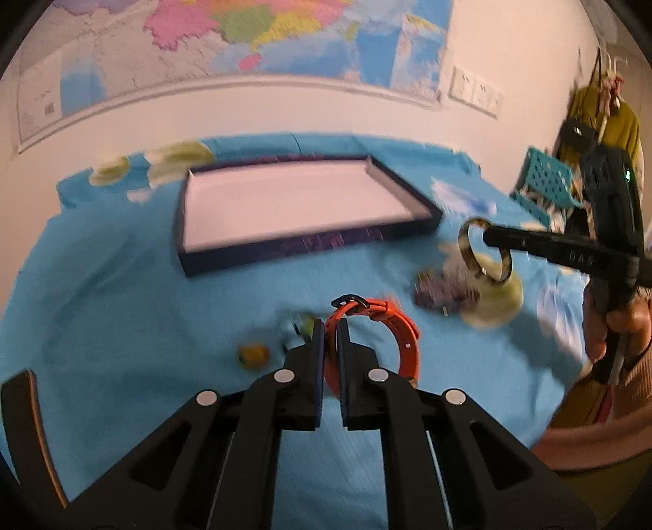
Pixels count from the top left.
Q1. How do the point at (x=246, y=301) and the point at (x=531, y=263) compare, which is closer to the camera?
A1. The point at (x=246, y=301)

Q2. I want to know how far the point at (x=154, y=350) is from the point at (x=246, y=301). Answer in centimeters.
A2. 8.3 centimetres

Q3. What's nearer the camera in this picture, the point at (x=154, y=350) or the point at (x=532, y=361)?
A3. The point at (x=154, y=350)

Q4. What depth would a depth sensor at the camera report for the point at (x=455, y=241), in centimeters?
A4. 29.4 centimetres

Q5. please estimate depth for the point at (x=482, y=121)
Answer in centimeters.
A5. 54.0 centimetres

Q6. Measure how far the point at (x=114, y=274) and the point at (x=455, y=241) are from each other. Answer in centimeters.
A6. 38.9 centimetres

